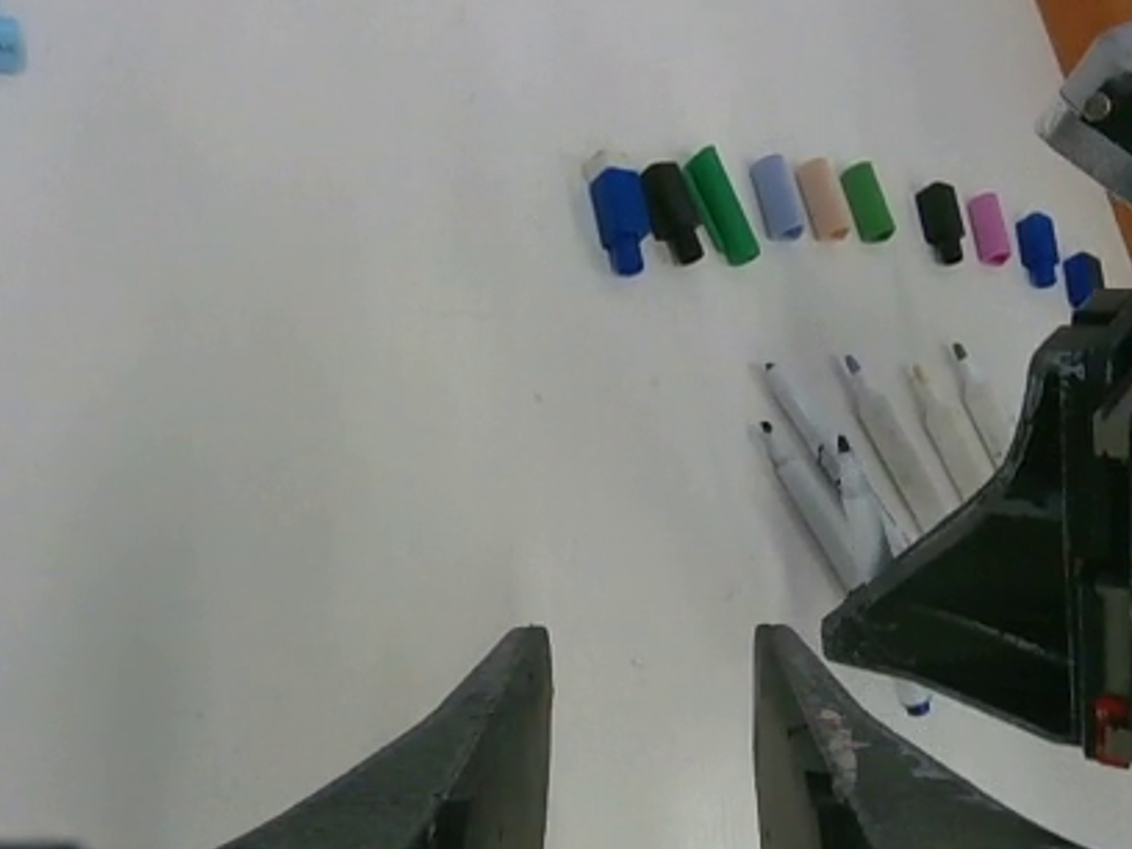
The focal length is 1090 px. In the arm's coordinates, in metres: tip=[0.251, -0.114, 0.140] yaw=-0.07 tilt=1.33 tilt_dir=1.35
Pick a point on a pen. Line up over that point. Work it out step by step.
Pen: at (892, 442)
Where the gripper would land: (348, 782)
Offset right in the picture ≈ 0.177 m
Offset up in the picture ≈ 0.131 m
Picture right, in the arm's axes = (cos(yaw), sin(yaw)) = (cos(-0.07), sin(-0.07)) = (0.998, -0.070)
Picture up, in the arm's axes = (-sin(yaw), cos(yaw)) = (0.070, 0.998)
Move = offset right × picture right + offset up × picture up = 0.177 × (0.998, -0.070) + 0.131 × (0.070, 0.998) = (0.186, 0.118) m
Target = tip + move = (0.251, -0.114) + (0.186, 0.118) = (0.437, 0.004) m
Length of the move = √(0.186² + 0.118²) = 0.220 m
Already lined up (within 0.02 m)? 0.220 ≥ 0.02, so no
